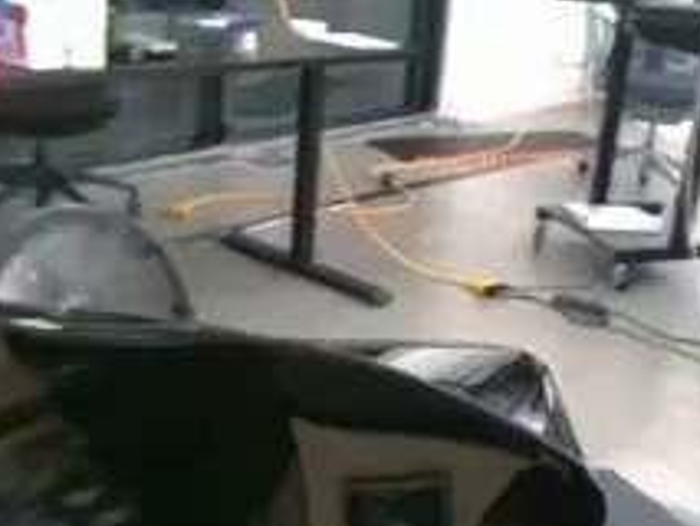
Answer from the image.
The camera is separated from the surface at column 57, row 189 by 384 cm.
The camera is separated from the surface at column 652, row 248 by 367 cm.
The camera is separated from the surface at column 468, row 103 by 578 cm.
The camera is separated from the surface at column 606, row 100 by 375 cm.
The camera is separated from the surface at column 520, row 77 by 575 cm.
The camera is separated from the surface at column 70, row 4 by 240 cm.
